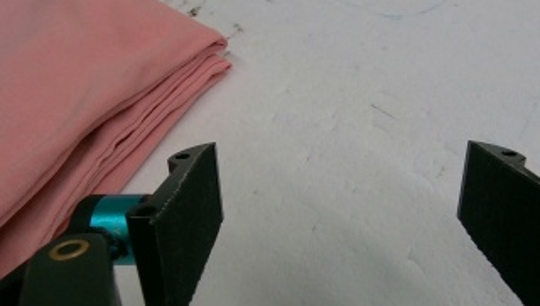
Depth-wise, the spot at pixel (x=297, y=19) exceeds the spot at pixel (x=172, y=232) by 14.5 cm.
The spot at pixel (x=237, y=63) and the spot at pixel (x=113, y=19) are 6.7 cm apart.
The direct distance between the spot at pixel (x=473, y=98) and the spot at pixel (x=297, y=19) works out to 10.8 cm.
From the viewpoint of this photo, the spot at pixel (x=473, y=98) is 17.3 cm away.
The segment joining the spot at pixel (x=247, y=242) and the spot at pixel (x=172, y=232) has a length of 7.2 cm.
